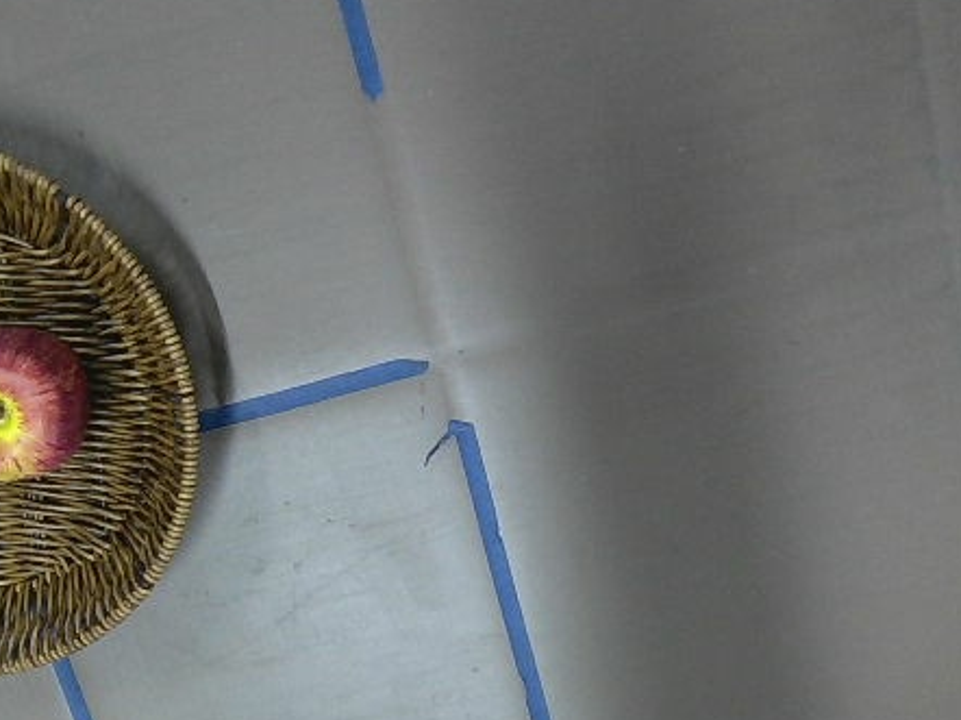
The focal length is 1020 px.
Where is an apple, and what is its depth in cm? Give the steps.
Pixel: (5, 396)
Edge pixels: (4, 327), (4, 479)
Apparent span = 479 - 327 = 152 px
True span ≈ 6.6 cm
Distance from the camera = focal length × true span / apparent span = 1020 × 6.6 / 152 = 44.3 cm
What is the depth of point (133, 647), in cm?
53.4
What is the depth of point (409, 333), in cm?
48.5
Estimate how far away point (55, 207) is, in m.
0.443
